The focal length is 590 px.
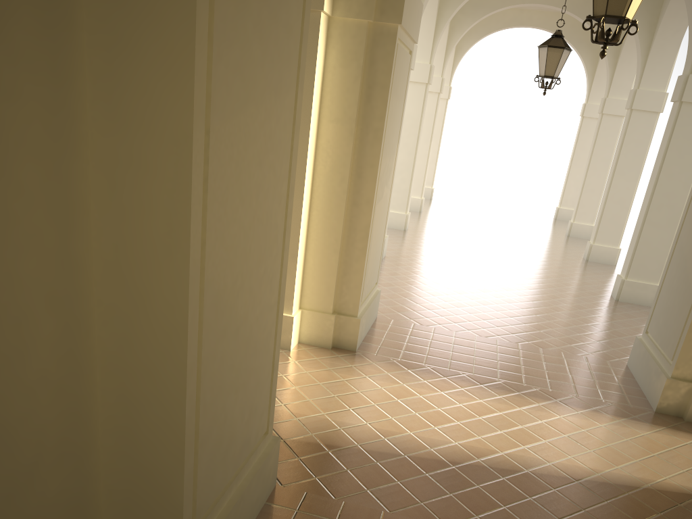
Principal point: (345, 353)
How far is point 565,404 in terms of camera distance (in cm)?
661

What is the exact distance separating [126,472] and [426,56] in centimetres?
1391

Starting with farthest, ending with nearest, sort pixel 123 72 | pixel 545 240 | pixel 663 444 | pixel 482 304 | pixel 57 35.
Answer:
pixel 545 240, pixel 482 304, pixel 663 444, pixel 123 72, pixel 57 35

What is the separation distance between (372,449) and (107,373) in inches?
114

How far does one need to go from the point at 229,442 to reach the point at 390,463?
196 centimetres

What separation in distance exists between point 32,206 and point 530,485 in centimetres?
424

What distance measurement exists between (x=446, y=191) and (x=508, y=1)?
9862 millimetres

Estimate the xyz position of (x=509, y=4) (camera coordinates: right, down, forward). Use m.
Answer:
(4.62, -9.85, 16.69)

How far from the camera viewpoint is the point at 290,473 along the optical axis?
470 cm

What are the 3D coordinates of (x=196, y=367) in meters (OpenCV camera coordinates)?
(-0.71, 0.06, 2.81)

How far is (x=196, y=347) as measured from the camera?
271 cm

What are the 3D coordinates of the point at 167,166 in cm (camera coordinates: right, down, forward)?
(-70, -74, 234)

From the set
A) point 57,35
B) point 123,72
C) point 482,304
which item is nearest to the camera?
point 57,35

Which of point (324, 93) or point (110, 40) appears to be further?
point (324, 93)

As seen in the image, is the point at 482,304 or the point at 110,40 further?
the point at 482,304

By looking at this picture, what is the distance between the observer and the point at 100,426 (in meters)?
2.87

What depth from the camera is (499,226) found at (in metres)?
18.5

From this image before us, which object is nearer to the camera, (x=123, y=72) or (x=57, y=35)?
(x=57, y=35)

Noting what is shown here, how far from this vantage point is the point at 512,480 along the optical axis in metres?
5.02

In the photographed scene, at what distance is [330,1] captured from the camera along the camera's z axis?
5856 millimetres

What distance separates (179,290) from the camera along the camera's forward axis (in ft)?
8.27

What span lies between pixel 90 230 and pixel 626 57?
1807 cm

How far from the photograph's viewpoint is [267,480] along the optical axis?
4.27 meters
